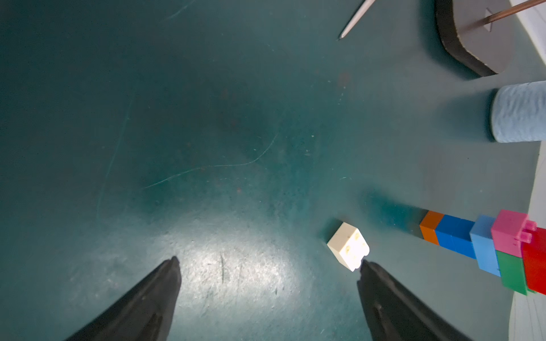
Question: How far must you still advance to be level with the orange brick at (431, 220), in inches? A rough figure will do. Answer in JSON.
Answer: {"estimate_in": 6}

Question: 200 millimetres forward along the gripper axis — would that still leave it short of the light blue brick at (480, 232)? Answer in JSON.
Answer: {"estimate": false}

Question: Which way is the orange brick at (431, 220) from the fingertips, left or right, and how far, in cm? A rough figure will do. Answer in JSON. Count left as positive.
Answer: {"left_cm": -23}

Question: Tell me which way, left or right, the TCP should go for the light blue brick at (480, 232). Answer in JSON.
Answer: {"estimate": "right"}

